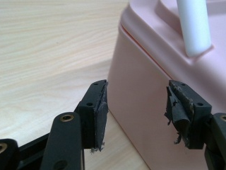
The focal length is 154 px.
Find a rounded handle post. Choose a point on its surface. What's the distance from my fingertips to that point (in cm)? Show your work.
Where the fingertips would meet: pixel (137, 95), depth ≈ 11.4 cm
Rounded handle post: pixel (193, 28), depth ≈ 11.6 cm
Ahead = object depth − fingertip depth = 11.6 − 11.4 = 0.2 cm
Right of the fingertips ≈ 4.3 cm
Down from the fingertips ≈ -5.0 cm
Straight-line distance = √(ahead² + right² + down²) = √(0.2² + 4.3² + (-5.0)²) = 6.6 cm
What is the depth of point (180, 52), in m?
0.127
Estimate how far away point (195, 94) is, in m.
0.085
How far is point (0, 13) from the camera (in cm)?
29.4
